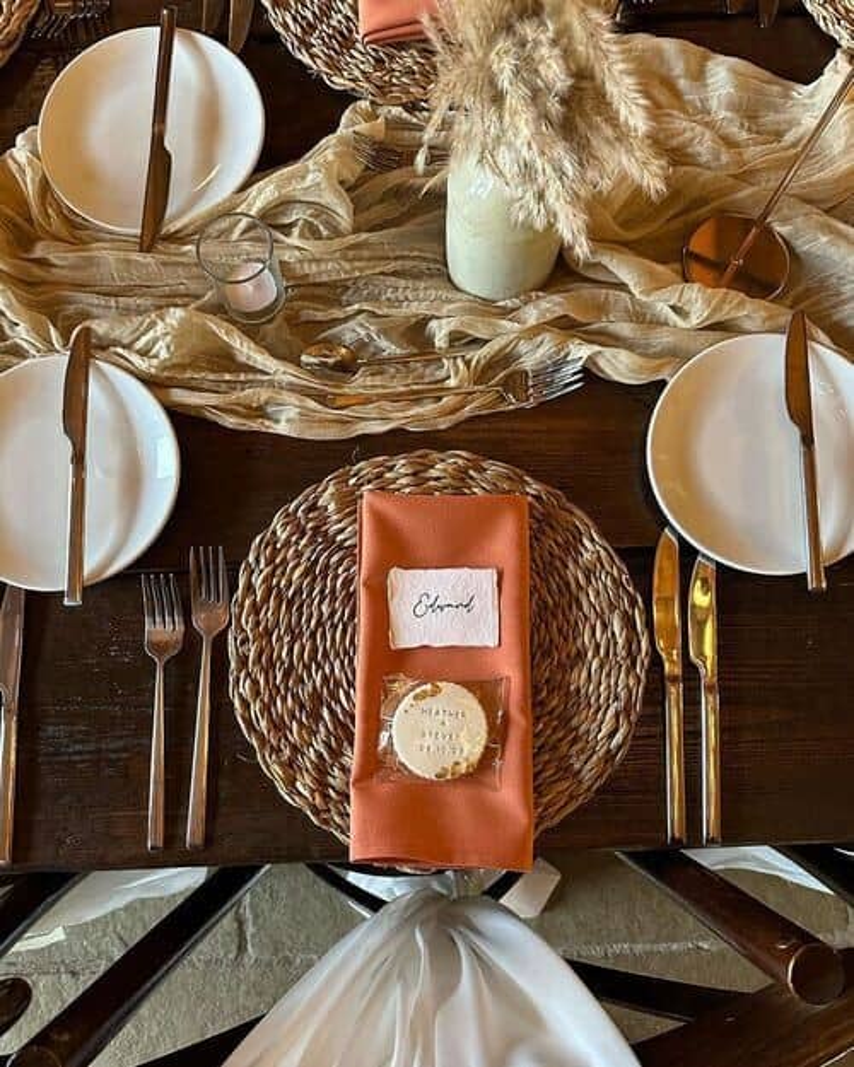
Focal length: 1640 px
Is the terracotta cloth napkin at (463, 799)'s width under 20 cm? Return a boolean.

True

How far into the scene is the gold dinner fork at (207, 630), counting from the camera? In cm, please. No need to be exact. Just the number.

123

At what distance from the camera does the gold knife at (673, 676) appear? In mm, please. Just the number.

1229

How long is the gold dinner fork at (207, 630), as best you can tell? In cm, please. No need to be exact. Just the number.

23

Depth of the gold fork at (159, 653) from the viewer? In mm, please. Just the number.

1235

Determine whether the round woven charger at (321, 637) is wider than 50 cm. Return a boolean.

False

